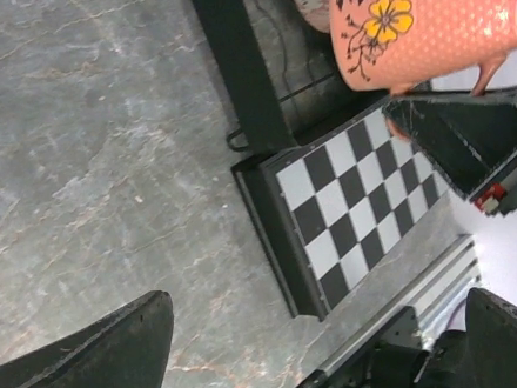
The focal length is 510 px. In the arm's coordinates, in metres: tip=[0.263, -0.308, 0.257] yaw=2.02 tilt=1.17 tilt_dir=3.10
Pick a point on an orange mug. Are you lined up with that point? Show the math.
Orange mug: pixel (427, 18)
Going straight down, the gripper lands at: (19, 286)
Gap right in the picture ~ 0.130 m
Gap up in the picture ~ 0.147 m
Picture right, in the arm's axes = (cos(yaw), sin(yaw)) = (cos(2.02), sin(2.02)) = (-0.434, 0.901)
Picture up, in the arm's axes = (-sin(yaw), cos(yaw)) = (-0.901, -0.434)
Move = gap right * picture right + gap up * picture up = 0.130 * (-0.434, 0.901) + 0.147 * (-0.901, -0.434) = (-0.189, 0.053) m
Goal = tip + move = (0.263, -0.308) + (-0.189, 0.053) = (0.074, -0.255) m
Length of the move = sqrt((-0.189)**2 + 0.053**2) = 0.196 m
Lined up (within 0.02 m)? 0.196 >= 0.02, so no
